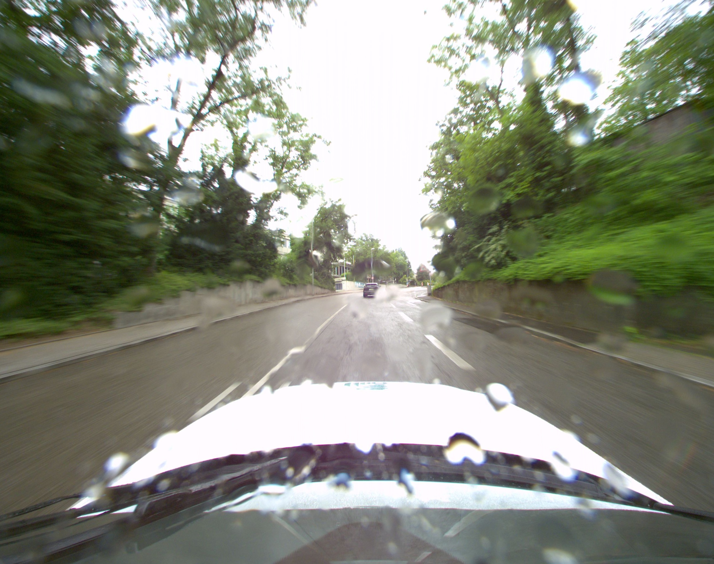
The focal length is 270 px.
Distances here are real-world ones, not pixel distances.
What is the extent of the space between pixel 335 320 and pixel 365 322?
1386 millimetres

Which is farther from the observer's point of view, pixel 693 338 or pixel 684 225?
pixel 684 225

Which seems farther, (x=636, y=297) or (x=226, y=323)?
(x=226, y=323)

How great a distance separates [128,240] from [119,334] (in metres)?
4.35

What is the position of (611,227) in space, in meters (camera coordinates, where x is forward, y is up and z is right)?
(8.92, 1.76, 8.32)

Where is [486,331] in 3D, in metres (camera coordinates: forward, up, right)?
(8.32, -1.56, 3.87)

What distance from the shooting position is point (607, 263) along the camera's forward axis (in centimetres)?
674

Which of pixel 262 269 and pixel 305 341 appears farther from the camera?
pixel 262 269

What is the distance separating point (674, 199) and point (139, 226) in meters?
18.9

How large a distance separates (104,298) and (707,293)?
16391 mm

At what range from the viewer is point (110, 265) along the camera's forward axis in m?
9.53

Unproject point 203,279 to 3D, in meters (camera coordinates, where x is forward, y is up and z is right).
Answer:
(13.95, 0.07, -8.28)

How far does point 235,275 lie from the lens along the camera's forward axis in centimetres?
1697

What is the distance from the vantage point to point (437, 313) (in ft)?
42.0

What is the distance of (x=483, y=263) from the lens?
12.6 meters

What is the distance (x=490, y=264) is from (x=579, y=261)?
480 cm

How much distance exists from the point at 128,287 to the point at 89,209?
12.7 ft

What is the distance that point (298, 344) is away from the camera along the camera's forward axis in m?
6.75

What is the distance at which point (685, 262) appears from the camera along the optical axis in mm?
5819

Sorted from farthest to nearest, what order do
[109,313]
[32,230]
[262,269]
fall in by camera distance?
1. [262,269]
2. [109,313]
3. [32,230]

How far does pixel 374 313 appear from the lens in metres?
13.5

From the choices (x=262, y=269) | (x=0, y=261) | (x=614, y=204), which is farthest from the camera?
(x=262, y=269)

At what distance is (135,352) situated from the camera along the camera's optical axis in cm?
621
